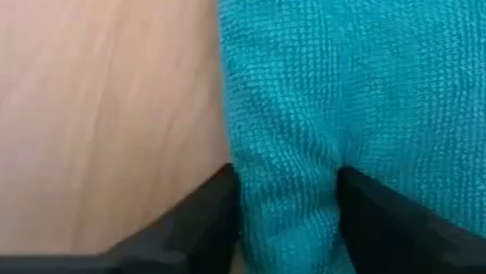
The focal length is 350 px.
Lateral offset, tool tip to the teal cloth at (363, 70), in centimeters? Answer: My estimate is 1.8 centimeters right.
